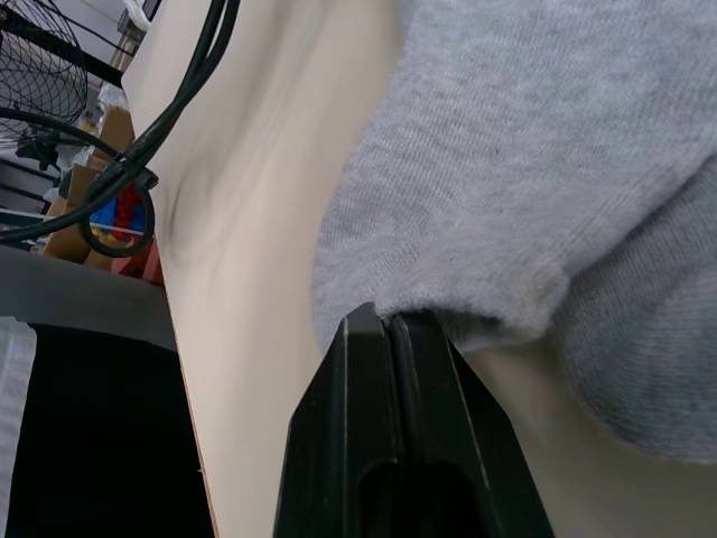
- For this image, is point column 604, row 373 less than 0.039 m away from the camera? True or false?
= False
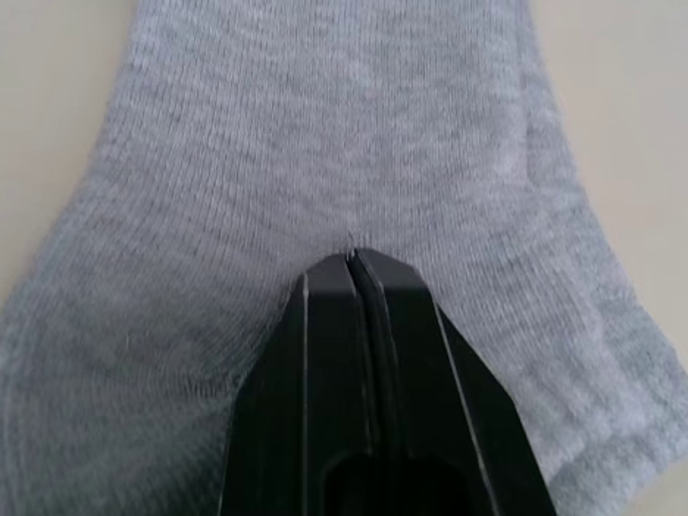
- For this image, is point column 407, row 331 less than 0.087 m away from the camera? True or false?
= True
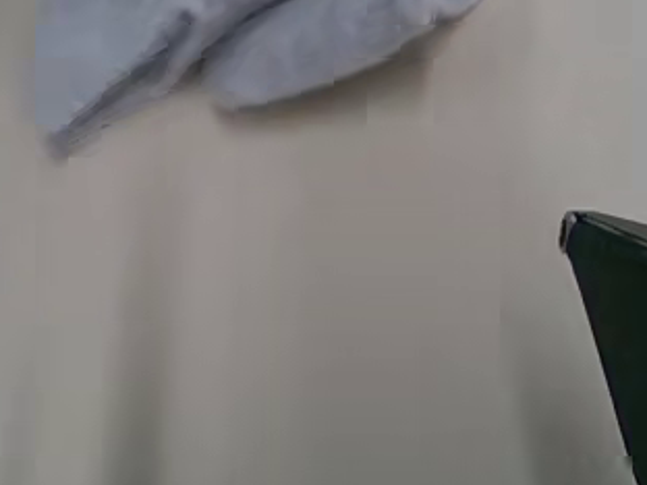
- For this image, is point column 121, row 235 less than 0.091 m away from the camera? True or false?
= False
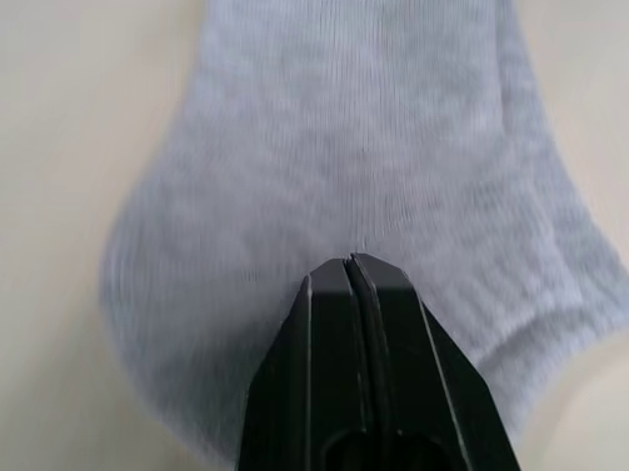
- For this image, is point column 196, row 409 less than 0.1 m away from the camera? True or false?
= True
